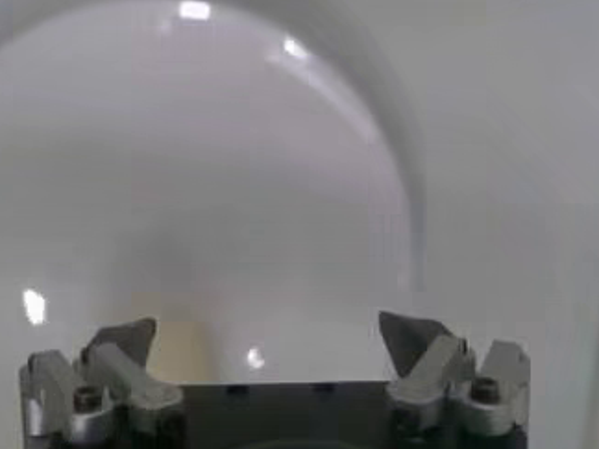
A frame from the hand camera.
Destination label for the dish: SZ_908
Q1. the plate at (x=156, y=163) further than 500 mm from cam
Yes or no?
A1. no

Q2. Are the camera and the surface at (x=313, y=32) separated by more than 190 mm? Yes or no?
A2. yes

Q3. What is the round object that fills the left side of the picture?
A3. It looks like a shiny white plate or shallow dish.

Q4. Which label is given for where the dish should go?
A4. The dish should go to SZ_908.

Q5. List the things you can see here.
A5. A white plate, a pale surface and an open gripper.

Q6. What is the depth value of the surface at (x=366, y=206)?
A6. 416 mm

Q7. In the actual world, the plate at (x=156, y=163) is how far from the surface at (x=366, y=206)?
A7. 142 mm

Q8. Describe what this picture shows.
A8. An open metal and black gripper is held over a glossy white plate on a pale surface.

